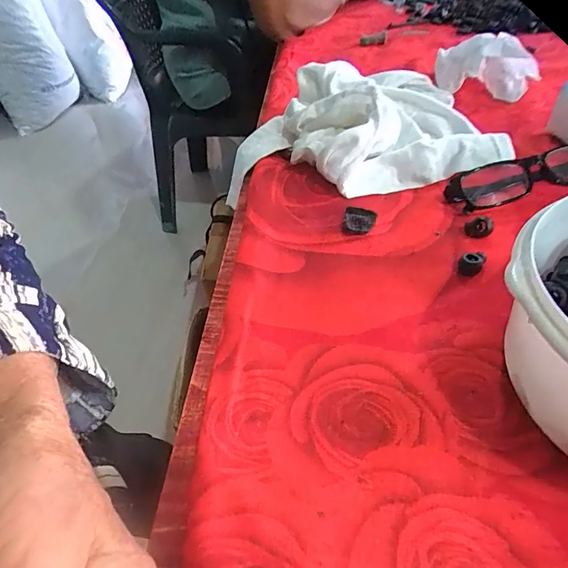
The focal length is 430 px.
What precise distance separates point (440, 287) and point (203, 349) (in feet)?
0.535

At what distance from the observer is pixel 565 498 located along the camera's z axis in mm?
187

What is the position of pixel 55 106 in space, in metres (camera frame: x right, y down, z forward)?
(-0.879, -0.683, 1.645)

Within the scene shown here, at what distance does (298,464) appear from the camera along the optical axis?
0.676ft

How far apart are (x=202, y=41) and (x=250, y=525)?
88.8 cm

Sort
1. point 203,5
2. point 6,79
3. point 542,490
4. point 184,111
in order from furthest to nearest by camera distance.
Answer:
1. point 6,79
2. point 184,111
3. point 203,5
4. point 542,490

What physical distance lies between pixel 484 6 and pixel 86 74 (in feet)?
5.641

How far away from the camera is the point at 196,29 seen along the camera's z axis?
827 mm

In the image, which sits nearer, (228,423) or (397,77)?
(228,423)

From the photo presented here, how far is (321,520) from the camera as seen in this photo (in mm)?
187

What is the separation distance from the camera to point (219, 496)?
7.62 inches

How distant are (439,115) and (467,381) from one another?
0.292 meters

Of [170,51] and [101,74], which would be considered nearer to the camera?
[170,51]

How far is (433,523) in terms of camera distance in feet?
0.607

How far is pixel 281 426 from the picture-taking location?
22.4cm

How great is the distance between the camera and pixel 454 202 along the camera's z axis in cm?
34.9

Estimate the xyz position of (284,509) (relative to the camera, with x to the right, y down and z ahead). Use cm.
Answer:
(0.0, 10.0, 19.0)

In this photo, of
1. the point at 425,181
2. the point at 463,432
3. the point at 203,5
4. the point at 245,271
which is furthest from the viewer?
the point at 203,5

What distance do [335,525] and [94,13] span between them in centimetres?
204.9

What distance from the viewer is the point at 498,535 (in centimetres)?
18.2

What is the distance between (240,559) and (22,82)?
1909 millimetres

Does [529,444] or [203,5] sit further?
[203,5]

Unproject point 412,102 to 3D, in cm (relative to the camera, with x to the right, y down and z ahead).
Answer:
(12.8, -18.2, 42.7)
